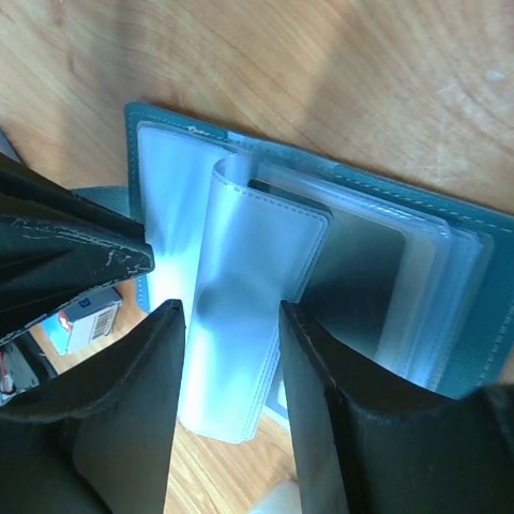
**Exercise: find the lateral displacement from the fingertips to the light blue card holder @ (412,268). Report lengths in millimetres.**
Right by 53 mm

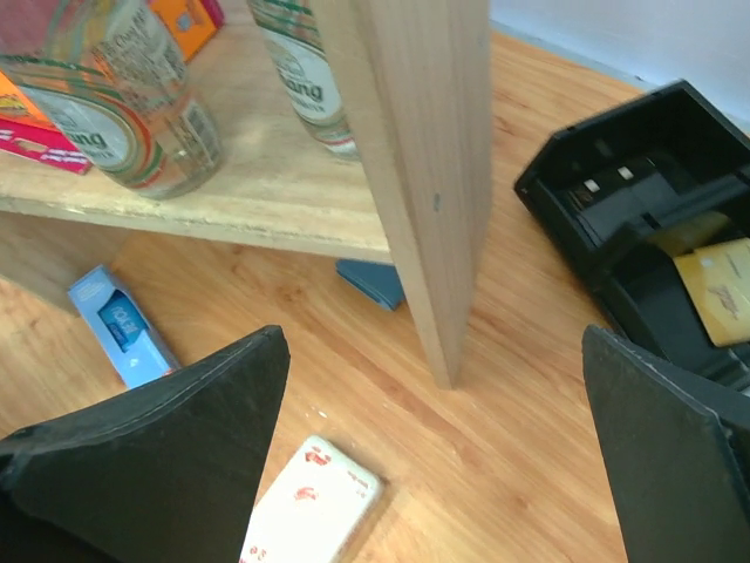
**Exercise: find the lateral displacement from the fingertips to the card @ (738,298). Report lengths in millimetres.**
Right by 266 mm

